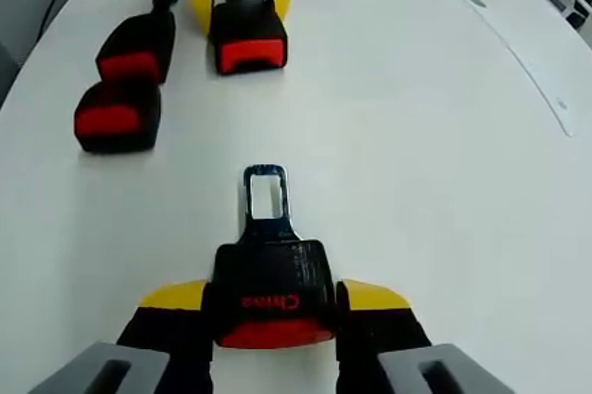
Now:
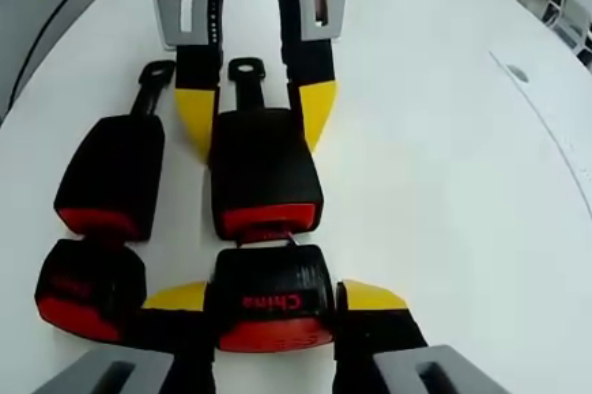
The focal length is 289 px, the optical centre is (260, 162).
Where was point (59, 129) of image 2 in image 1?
[87, 42]
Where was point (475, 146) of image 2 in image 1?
[426, 38]
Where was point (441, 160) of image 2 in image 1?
[392, 42]
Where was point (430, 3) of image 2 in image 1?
out of view
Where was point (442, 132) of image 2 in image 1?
[394, 26]
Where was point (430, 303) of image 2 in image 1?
[387, 125]
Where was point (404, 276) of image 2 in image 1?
[361, 104]
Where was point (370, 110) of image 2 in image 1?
[332, 11]
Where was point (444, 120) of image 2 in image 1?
[397, 20]
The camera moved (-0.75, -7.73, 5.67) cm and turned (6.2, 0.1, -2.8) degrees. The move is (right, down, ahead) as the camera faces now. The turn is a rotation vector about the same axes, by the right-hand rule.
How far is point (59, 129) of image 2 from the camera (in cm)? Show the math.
Same point in image 1: (87, 42)
Lens distortion: too large to triangulate
Depth ≈ 18.9 cm
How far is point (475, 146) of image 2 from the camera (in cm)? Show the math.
Same point in image 1: (426, 38)
Lens distortion: too large to triangulate
Depth ≈ 19.2 cm
